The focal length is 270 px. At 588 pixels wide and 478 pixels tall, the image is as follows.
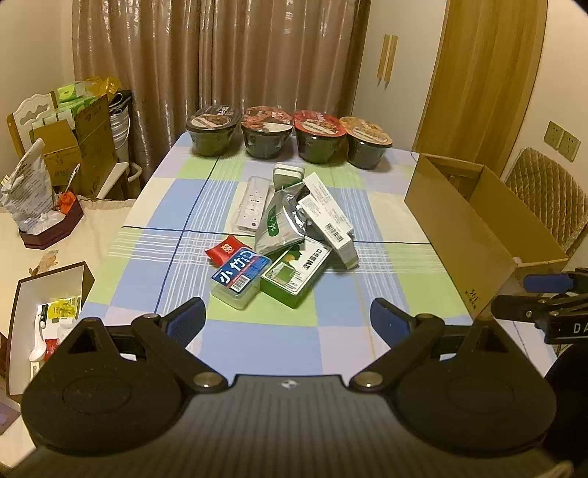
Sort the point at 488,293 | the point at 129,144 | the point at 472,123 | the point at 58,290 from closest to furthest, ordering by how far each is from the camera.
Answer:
the point at 488,293
the point at 58,290
the point at 472,123
the point at 129,144

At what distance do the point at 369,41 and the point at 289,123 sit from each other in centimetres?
97.7

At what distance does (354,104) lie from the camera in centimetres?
144.9

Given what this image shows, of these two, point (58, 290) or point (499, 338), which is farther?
point (58, 290)

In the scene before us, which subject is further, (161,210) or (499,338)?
(161,210)

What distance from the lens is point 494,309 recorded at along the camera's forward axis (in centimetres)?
15.9

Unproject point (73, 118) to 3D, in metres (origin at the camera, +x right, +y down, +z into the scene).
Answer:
(-0.842, -0.456, 0.751)

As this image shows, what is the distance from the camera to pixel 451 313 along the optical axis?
0.370 m

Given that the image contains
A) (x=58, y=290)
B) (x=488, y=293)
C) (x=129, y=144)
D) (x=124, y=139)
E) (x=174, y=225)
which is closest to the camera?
(x=488, y=293)

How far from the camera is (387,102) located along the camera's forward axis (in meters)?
1.033

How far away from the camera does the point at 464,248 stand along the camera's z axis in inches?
15.32

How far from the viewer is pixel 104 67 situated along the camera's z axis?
3.941 feet

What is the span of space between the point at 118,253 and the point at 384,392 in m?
0.457

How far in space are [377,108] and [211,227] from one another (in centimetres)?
103.6

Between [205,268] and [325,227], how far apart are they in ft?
0.615

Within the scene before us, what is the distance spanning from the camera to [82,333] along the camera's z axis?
0.071 meters

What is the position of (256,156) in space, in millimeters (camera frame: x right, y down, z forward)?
(-81, -197, 666)

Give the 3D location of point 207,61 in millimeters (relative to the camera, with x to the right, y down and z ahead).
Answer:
(-447, -949, 1247)

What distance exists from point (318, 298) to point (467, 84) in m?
0.867

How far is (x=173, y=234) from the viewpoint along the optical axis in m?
0.447

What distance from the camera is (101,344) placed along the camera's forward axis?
0.067 metres

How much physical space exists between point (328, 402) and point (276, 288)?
0.306m

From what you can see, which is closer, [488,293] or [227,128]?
[488,293]
